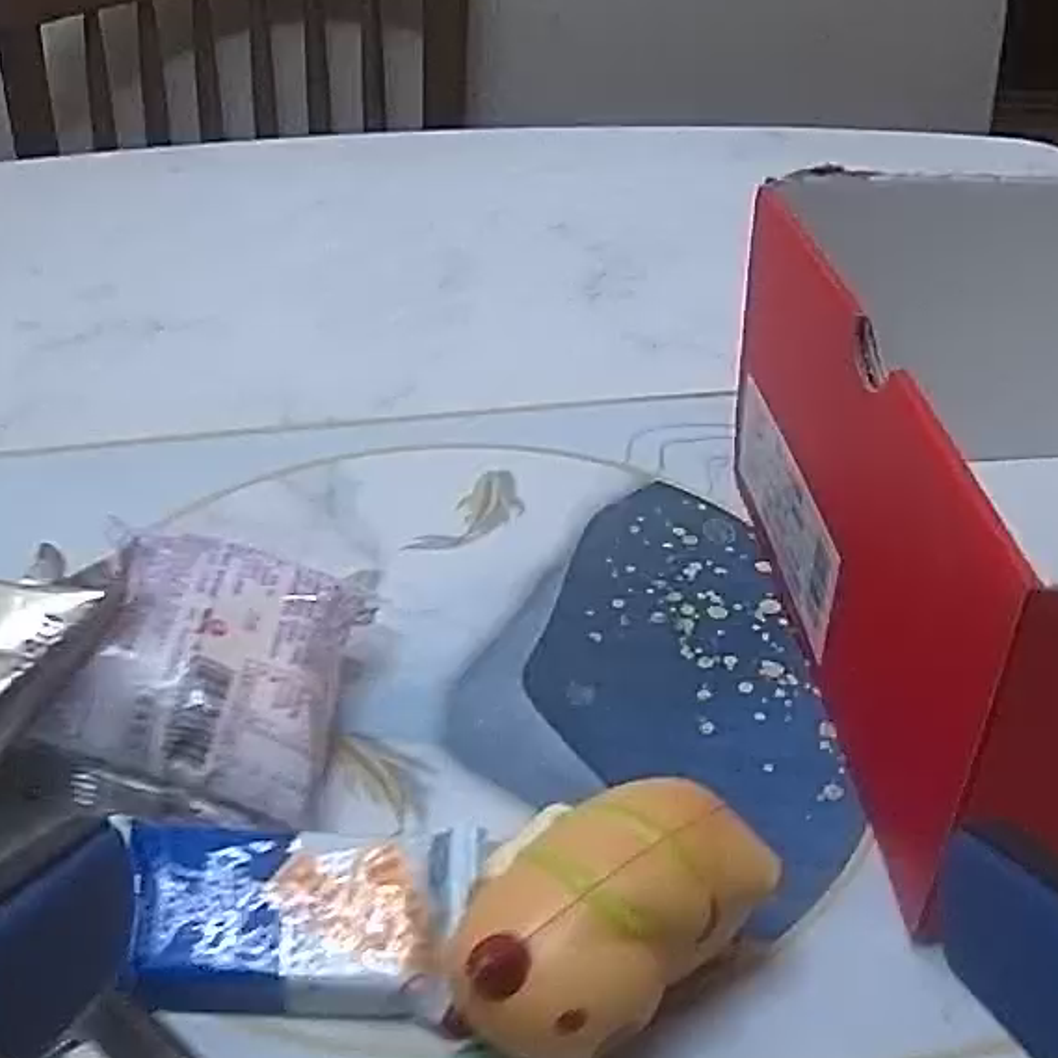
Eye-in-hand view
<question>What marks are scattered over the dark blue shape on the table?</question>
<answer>Small whitish spots</answer>
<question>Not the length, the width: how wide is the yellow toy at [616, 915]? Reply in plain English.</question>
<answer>The yellow toy at [616, 915] measures 5 cm across.</answer>
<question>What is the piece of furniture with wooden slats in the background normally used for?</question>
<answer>Sitting on</answer>
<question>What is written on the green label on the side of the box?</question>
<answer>The label on the side of the box is whitish, not green, and its writing is too blurry to read.</answer>
